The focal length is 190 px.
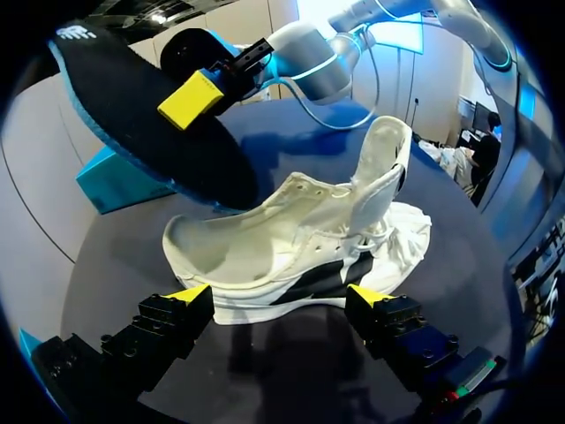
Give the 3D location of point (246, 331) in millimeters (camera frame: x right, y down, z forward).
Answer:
(-37, 125, 172)

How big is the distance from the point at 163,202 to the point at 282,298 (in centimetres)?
32.8

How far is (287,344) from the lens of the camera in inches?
6.29

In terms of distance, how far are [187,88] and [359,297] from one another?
153 millimetres

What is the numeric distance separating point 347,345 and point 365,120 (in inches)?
25.01

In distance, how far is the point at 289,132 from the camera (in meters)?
0.491

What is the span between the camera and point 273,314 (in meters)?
0.175

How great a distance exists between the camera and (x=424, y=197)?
278 mm

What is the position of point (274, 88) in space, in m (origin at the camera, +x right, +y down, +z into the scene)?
(-0.075, -1.440, 1.753)

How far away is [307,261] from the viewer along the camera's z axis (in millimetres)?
118

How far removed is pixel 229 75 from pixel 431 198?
1.244ft

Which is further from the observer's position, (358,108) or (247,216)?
(358,108)

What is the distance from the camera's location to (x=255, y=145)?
449 millimetres

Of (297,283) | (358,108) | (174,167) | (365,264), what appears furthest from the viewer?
(358,108)

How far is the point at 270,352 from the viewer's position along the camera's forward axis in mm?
156

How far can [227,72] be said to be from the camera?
0.123m

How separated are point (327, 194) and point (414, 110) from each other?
2.596 metres

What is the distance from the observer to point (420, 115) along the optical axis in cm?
165.3

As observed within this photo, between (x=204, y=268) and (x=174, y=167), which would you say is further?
(x=204, y=268)

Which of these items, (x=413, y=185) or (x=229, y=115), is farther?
(x=229, y=115)

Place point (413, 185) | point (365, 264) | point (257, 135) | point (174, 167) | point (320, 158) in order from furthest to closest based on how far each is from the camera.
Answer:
point (257, 135) → point (320, 158) → point (413, 185) → point (365, 264) → point (174, 167)

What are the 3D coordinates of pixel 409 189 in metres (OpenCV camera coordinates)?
(0.247, -0.052, 0.296)

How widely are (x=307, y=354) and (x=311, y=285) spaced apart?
0.087 meters
